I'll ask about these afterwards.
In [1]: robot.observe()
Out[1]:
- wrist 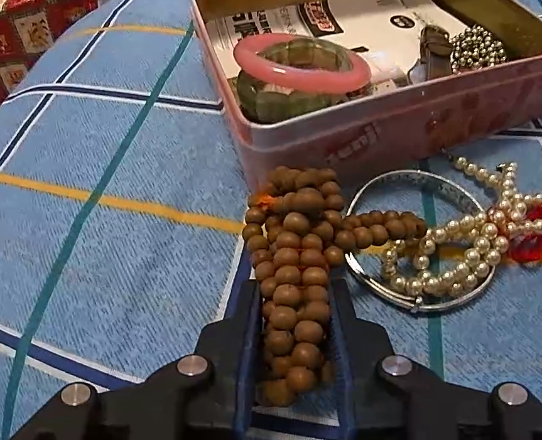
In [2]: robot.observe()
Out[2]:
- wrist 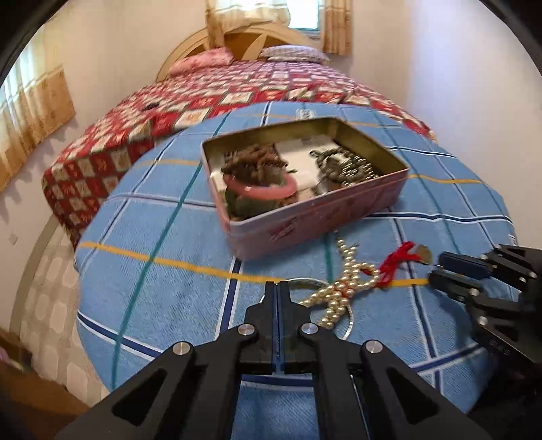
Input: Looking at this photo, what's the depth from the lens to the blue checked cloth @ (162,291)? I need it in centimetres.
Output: about 14.5 centimetres
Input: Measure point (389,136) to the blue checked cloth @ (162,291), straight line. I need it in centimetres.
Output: about 40.7 centimetres
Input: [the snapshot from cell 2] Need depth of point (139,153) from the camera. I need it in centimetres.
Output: about 48.7 centimetres
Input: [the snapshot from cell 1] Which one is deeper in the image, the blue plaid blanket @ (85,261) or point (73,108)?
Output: point (73,108)
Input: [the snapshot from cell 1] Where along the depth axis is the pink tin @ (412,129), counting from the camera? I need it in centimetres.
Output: about 15.9 centimetres
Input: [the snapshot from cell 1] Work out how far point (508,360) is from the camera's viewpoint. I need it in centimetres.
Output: about 12.0 centimetres
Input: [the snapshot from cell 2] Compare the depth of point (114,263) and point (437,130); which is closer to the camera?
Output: point (114,263)
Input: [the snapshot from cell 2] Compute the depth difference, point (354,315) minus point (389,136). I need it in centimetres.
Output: about -16.8 centimetres
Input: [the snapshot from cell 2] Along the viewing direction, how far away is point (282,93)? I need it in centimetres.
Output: about 48.7 centimetres
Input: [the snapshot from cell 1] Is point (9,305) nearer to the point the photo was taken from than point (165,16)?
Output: yes
